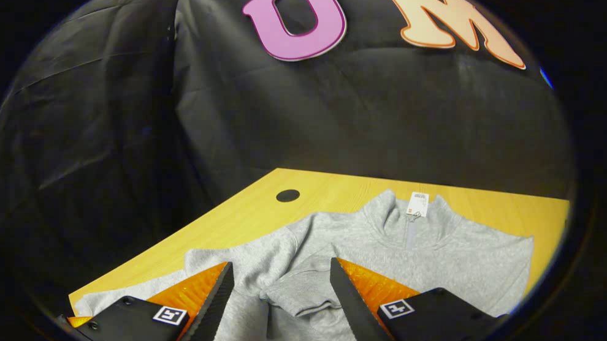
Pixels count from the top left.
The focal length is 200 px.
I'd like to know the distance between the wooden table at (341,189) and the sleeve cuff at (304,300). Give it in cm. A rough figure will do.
Best guess: 32 cm.
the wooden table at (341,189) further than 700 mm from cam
no
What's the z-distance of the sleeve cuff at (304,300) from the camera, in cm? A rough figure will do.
It's about 17 cm away.
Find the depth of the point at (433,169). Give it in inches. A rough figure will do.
About 17 in from the camera.
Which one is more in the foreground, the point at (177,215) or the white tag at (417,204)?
That's the white tag at (417,204).
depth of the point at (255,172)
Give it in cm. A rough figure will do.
Estimated at 72 cm.
